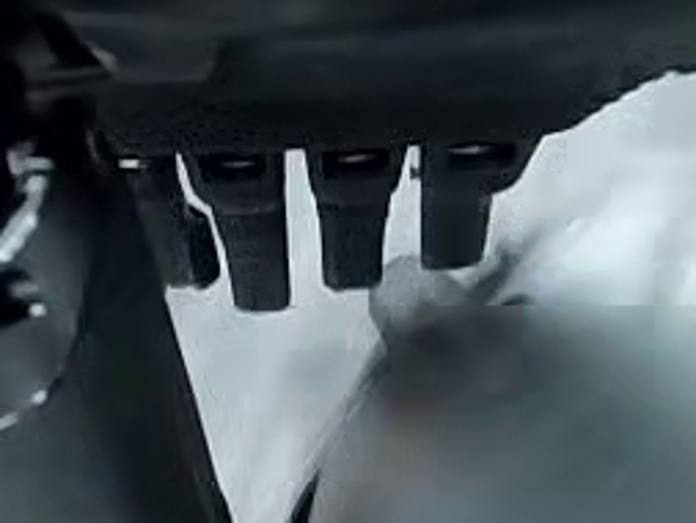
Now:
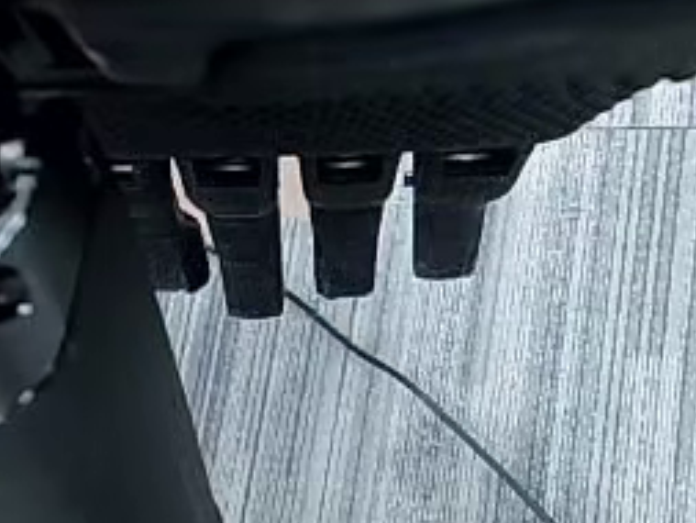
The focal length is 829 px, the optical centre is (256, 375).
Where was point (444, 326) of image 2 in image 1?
hidden
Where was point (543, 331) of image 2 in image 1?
hidden
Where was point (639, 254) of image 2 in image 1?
hidden
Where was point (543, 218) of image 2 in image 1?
out of view
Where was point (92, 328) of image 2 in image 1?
on the gripper
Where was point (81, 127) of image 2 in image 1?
on the gripper
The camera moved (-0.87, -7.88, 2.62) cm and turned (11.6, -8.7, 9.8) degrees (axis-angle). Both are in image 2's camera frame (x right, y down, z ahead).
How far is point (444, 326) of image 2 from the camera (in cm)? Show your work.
In image 1: hidden, so can't triangulate
Depth ≈ 57.9 cm
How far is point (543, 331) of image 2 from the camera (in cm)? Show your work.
In image 1: hidden, so can't triangulate
Depth ≈ 56.4 cm
